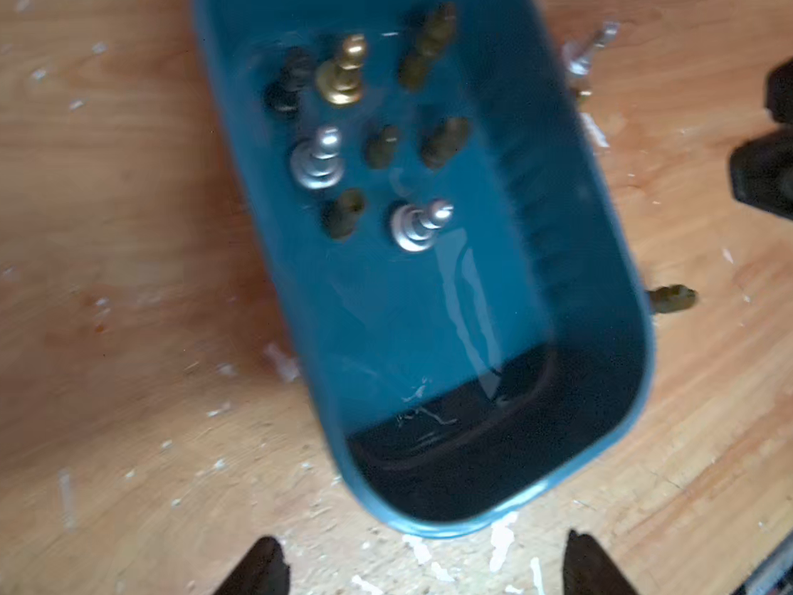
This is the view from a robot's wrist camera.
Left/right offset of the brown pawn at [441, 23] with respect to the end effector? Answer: Right: 1.1 centimetres.
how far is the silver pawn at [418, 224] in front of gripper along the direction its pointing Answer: 17.3 centimetres.
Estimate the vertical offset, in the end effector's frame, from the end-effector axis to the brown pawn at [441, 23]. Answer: Up: 9.0 centimetres.
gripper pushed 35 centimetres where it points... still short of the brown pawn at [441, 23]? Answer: Nope.
